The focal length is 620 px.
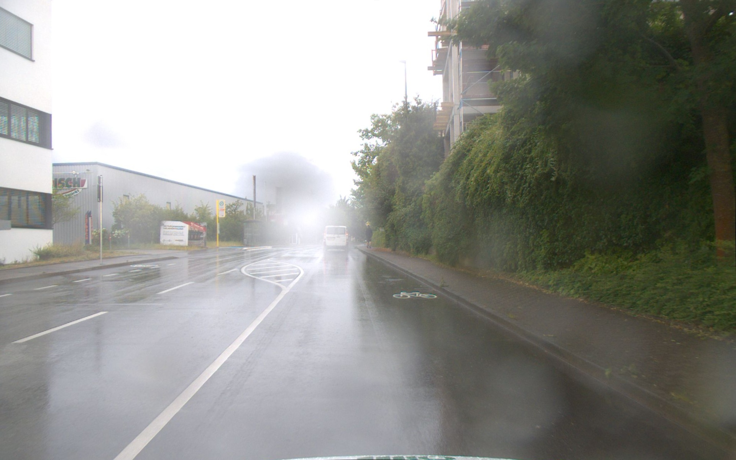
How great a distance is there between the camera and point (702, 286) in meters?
8.34

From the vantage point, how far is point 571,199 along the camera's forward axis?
13182 mm

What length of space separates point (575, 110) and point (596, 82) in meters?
1.13

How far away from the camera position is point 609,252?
1271cm

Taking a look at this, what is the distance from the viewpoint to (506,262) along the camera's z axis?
1722cm

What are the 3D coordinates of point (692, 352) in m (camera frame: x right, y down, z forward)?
(3.44, 1.30, 6.67)

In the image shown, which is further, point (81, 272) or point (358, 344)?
point (81, 272)

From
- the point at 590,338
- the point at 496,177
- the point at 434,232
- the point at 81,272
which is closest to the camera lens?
the point at 590,338

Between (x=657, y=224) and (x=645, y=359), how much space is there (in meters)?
5.91

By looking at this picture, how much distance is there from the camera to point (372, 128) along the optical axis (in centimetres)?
5543

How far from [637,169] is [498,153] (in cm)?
414

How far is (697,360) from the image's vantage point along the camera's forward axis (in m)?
6.36

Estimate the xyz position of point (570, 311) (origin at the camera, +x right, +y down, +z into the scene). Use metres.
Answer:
(3.20, 1.33, 10.07)

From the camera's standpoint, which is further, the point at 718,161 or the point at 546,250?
the point at 546,250

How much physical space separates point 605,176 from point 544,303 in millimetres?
3217

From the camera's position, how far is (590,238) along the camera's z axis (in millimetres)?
12967

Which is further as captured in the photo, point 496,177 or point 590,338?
point 496,177

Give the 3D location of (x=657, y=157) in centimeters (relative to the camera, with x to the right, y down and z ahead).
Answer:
(534, -123, 1165)

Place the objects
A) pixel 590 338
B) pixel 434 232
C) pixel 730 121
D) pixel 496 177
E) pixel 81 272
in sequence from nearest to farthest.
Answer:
pixel 590 338 → pixel 730 121 → pixel 496 177 → pixel 81 272 → pixel 434 232

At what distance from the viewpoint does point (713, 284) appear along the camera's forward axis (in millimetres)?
8259

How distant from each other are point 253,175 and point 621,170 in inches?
2426

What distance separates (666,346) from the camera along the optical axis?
711cm

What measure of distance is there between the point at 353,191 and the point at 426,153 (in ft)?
106
